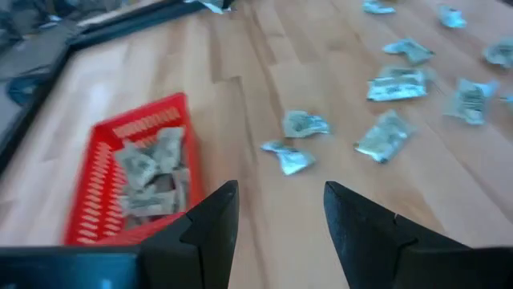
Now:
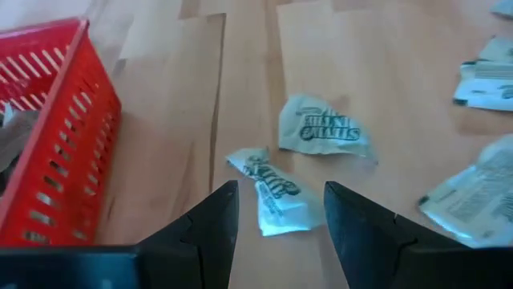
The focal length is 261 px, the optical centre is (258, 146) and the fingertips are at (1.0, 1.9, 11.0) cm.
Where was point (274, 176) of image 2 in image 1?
[286, 147]
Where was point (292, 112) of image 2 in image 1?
[289, 119]
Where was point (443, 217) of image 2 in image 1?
[365, 150]
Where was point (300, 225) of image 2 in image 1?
[302, 164]
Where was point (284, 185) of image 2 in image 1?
[291, 149]
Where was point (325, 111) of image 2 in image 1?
[305, 115]
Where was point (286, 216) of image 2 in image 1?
[295, 162]
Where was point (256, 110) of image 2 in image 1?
[269, 121]
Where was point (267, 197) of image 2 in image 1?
[284, 156]
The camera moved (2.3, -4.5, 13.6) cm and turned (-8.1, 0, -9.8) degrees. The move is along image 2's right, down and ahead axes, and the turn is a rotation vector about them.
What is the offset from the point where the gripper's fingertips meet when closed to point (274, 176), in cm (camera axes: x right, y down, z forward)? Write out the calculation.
Match in image 1: (286, 147)
Lens distortion: small
Corrected for the turn = (286, 147) rotated by (8.1, 0, 9.8) degrees = (289, 115)
Shift in y = 115 − 176 = -61 px
Pixels from centre = 115 − 146 = -31 px
Depth = (focal length × move down − pixels from centre × move ahead) ÷ shift = (261 × (-4.5) − (-31) × 13.6) ÷ (-61) = (-1174.5 − (-421.6)) ÷ (-61) = -752.9 ÷ (-61) = 12.3 cm
Right of the camera = (x − centre x) × depth ÷ focal length = (274 − 258) × 12.3 ÷ 261 = 0.8 cm
Down from the camera = (y − centre y) × depth ÷ focal length = (176 − 146) × 12.3 ÷ 261 = 1.4 cm
Offset = (right, down, depth) − fingertips = (0.8, 1.4, 12.3) − (1.0, 1.9, 11.0) = (-0.2, -0.5, 1.3) cm
Between the fingers? maybe
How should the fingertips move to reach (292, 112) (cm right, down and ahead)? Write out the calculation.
Match in image 1: (289, 119)
Lens distortion: small
Corrected for the turn = (289, 119) rotated by (8.1, 0, 9.8) degrees = (297, 87)
Shift in y = 87 − 112 = -25 px
Pixels from centre = 87 − 146 = -59 px
Depth = (focal length × move down − pixels from centre × move ahead) ÷ shift = (261 × (-4.5) − (-59) × 13.6) ÷ (-25) = (-1174.5 − (-802.4)) ÷ (-25) = -372.1 ÷ (-25) = 14.9 cm
Right of the camera = (x − centre x) × depth ÷ focal length = (292 − 258) × 14.9 ÷ 261 = 1.9 cm
Down from the camera = (y − centre y) × depth ÷ focal length = (112 − 146) × 14.9 ÷ 261 = -1.9 cm
Offset = (right, down, depth) − fingertips = (1.9, -1.9, 14.9) − (1.0, 1.9, 11.0) = (0.9, -3.8, 3.9) cm
Between the fingers? no
